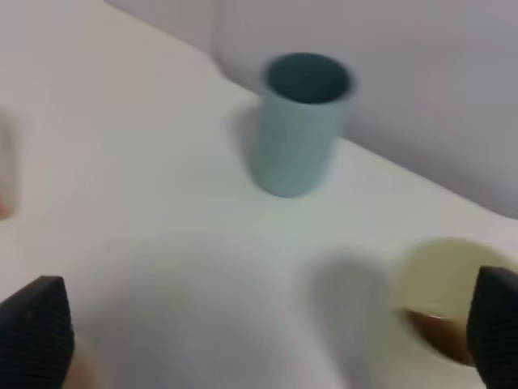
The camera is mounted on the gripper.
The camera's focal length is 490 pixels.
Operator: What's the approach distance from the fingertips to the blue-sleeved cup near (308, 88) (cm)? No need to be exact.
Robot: About 30 centimetres
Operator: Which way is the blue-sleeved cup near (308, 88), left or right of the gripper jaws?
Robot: Right
